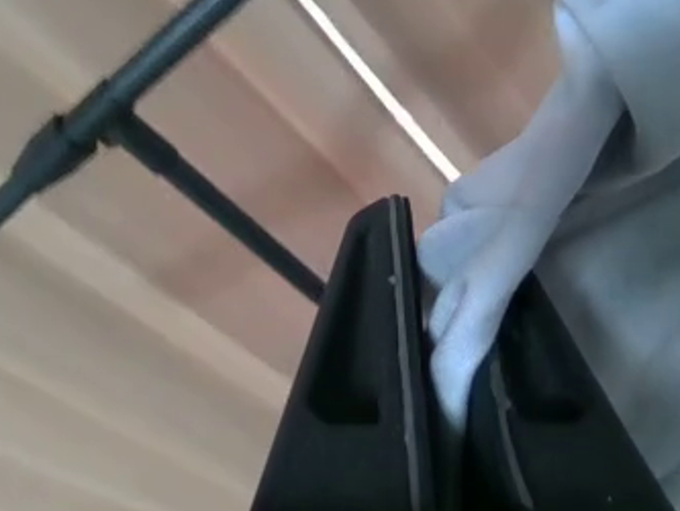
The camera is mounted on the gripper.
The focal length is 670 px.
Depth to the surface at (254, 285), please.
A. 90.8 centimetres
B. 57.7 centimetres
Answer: A. 90.8 centimetres
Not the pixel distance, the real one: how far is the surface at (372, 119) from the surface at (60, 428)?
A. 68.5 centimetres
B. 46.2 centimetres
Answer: A. 68.5 centimetres
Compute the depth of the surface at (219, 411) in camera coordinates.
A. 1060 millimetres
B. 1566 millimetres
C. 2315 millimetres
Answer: A. 1060 millimetres
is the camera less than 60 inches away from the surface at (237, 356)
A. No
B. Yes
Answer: B. Yes
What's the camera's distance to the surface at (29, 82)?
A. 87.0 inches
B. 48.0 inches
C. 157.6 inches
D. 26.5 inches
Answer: D. 26.5 inches
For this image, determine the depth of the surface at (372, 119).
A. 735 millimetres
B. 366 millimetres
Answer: A. 735 millimetres
